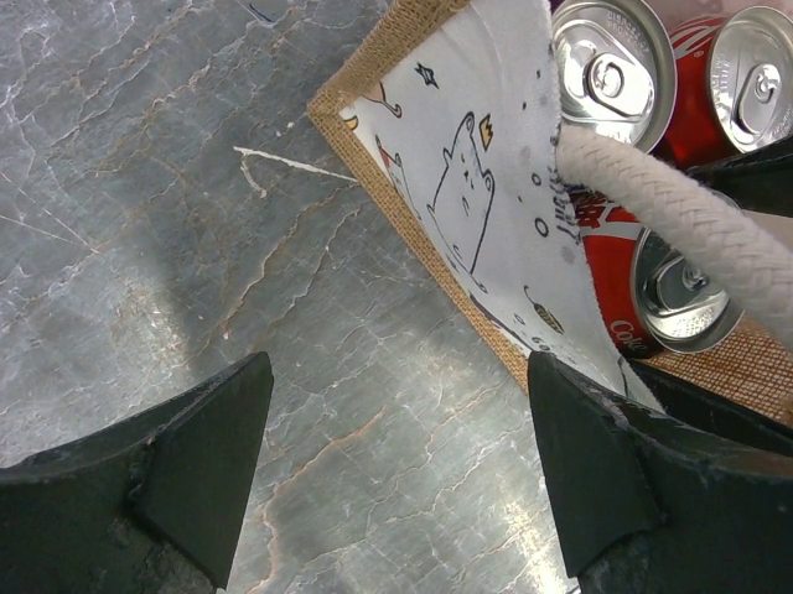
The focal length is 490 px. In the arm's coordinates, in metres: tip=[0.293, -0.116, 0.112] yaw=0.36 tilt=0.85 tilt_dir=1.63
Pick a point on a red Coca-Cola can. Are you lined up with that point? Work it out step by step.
Red Coca-Cola can: at (734, 105)
Going straight down, the gripper lands at: (334, 318)
Gap right in the picture ≈ 0.115 m
Gap up in the picture ≈ 0.081 m
Picture right, in the arm's axes = (cos(yaw), sin(yaw)) = (cos(0.36), sin(0.36)) = (0.936, 0.352)
Picture up, in the arm's axes = (-sin(yaw), cos(yaw)) = (-0.352, 0.936)
Move = gap right · picture right + gap up · picture up = 0.115 · (0.936, 0.352) + 0.081 · (-0.352, 0.936) = (0.079, 0.116) m
New position = tip + move = (0.293, -0.116) + (0.079, 0.116) = (0.372, 0.000) m
Length of the move = √(0.079² + 0.116²) = 0.140 m
Lined up (within 0.02 m)? 0.140 ≥ 0.02, so no
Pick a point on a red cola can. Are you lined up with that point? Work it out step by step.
Red cola can: at (659, 302)
Going straight down, the gripper lands at: (334, 318)
Gap right in the picture ≈ 0.080 m
Gap up in the picture ≈ 0.016 m
Picture right, in the arm's axes = (cos(yaw), sin(yaw)) = (cos(0.36), sin(0.36)) = (0.936, 0.352)
Picture up, in the arm's axes = (-sin(yaw), cos(yaw)) = (-0.352, 0.936)
Move = gap right · picture right + gap up · picture up = 0.080 · (0.936, 0.352) + 0.016 · (-0.352, 0.936) = (0.069, 0.043) m
New position = tip + move = (0.293, -0.116) + (0.069, 0.043) = (0.362, -0.073) m
Length of the move = √(0.069² + 0.043²) = 0.081 m
Lined up (within 0.02 m)? 0.081 ≥ 0.02, so no
